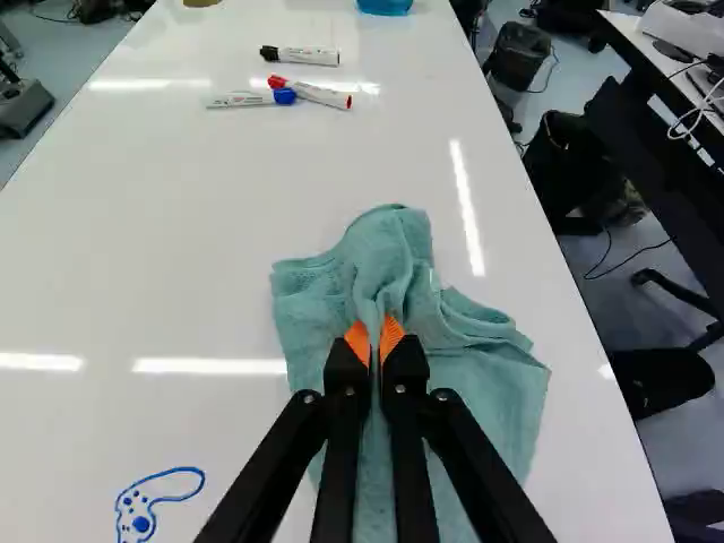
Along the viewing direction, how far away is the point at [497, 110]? Roughly 385mm.
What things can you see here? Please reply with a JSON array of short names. ["black gripper with orange tips", "teal cloth", "white table", "black-capped marker", "blue-capped marker", "red-capped marker", "blue drawing", "black trash bin", "cables"]
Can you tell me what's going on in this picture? A black gripper with orange tips is pinching a teal cloth on a glossy white table, with a few markers lying farther back and a small blue drawing on the surface.
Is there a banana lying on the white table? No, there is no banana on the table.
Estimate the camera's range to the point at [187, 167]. Roughly 300mm.
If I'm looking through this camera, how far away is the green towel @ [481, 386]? Roughly 195mm.
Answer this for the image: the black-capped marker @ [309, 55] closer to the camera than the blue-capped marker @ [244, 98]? No.
